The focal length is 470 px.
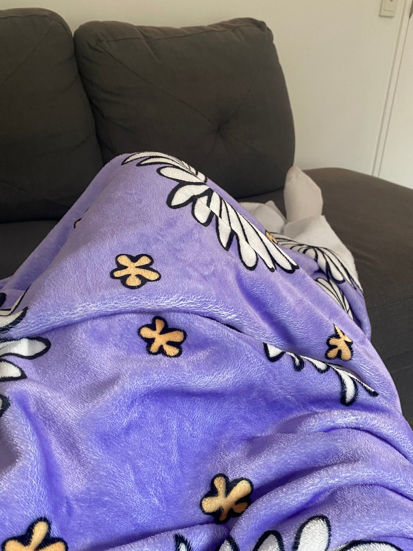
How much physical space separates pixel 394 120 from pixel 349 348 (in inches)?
66.7

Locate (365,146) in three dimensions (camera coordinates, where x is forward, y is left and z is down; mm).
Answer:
(1983, -666, -538)

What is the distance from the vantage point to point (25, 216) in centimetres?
114

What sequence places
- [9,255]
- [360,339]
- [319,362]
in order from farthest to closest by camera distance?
[9,255]
[360,339]
[319,362]

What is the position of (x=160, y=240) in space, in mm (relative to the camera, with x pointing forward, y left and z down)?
(541, 53, -40)

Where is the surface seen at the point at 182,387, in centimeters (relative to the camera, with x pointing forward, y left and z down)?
(45, 2, 11)

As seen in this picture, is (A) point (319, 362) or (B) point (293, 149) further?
(B) point (293, 149)

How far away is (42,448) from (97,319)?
138 mm

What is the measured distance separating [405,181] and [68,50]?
162cm

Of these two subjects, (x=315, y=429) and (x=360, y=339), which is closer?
(x=315, y=429)

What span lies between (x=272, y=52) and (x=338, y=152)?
2.24 feet

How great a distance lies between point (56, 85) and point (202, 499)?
1.01 m

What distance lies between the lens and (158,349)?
48cm

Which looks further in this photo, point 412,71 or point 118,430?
point 412,71

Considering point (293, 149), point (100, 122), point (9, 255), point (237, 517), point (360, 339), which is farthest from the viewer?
point (293, 149)

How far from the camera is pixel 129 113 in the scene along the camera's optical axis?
3.85 feet

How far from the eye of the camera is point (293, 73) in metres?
1.71

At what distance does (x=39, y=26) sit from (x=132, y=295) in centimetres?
91

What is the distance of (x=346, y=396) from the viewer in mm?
495

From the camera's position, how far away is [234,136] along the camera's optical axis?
128 centimetres

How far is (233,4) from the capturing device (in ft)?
4.96

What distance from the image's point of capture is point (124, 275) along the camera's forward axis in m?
0.50

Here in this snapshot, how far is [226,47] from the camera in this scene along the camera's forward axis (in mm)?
1267
